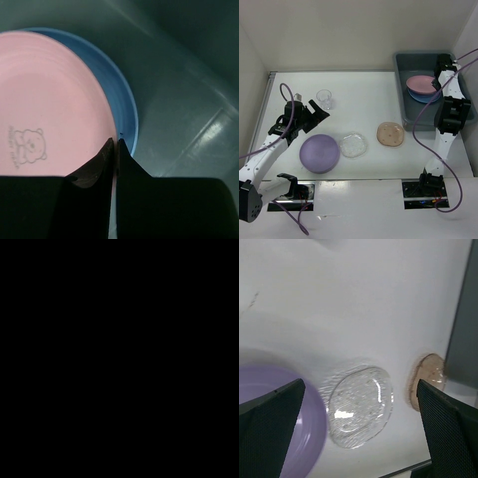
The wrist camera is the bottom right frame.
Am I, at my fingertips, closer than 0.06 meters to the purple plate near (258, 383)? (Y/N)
N

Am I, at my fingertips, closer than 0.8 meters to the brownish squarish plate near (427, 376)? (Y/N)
Y

